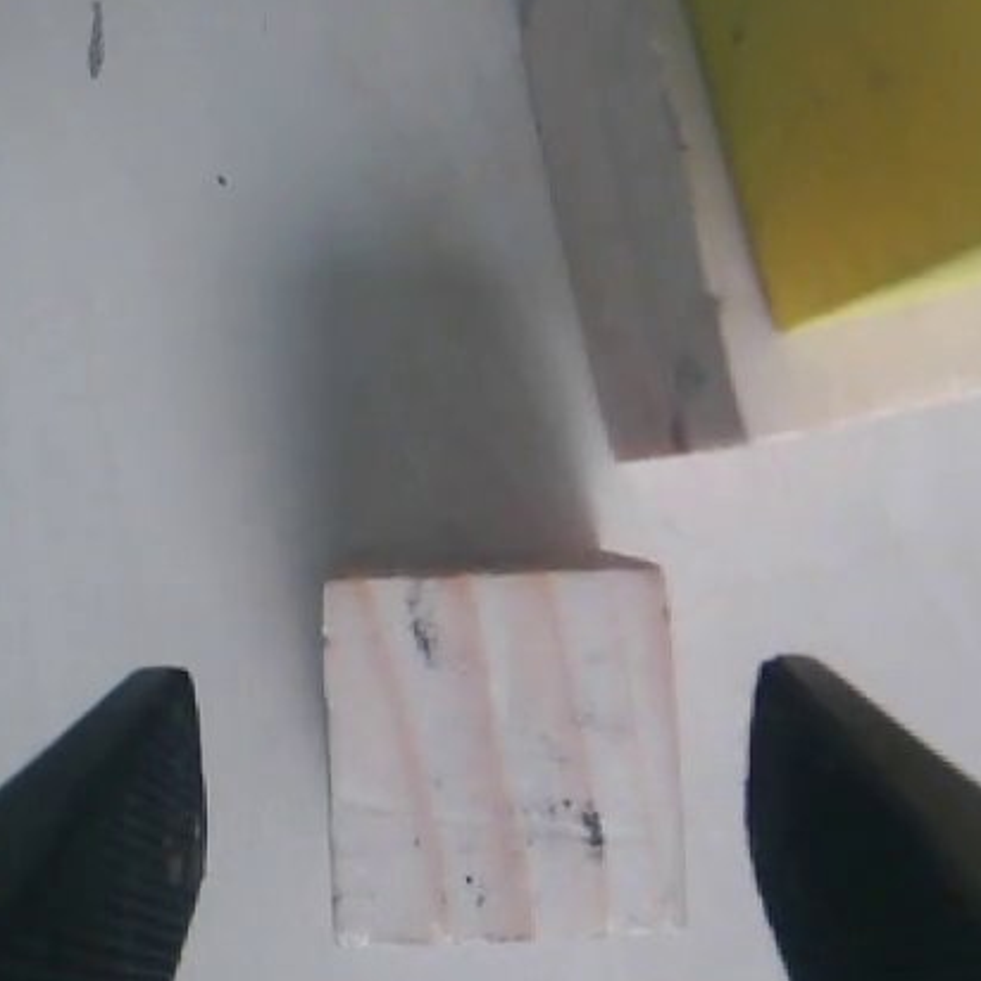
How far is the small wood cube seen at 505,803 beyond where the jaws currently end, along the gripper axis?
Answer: 1.0 inches
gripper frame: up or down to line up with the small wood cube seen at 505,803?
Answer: down
